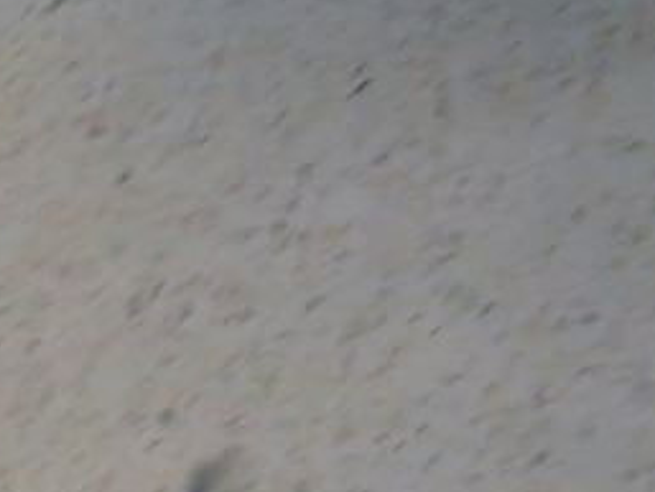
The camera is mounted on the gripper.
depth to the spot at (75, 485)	278 millimetres
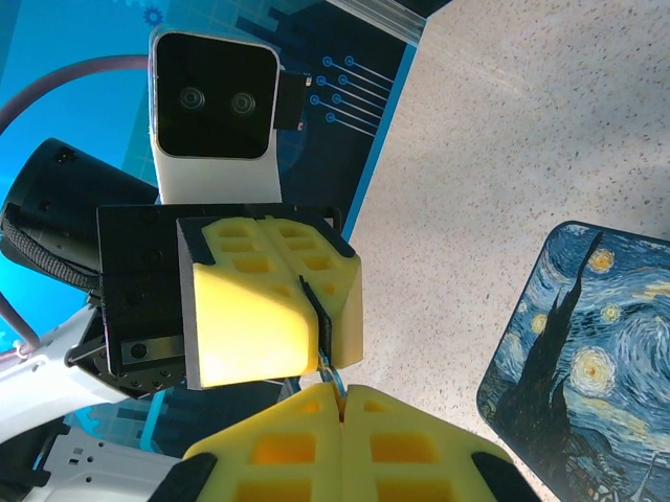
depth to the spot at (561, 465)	193 millimetres
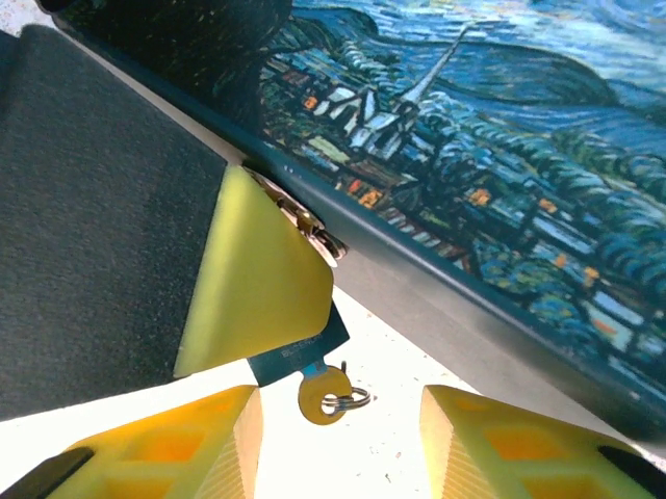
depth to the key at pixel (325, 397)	99 millimetres
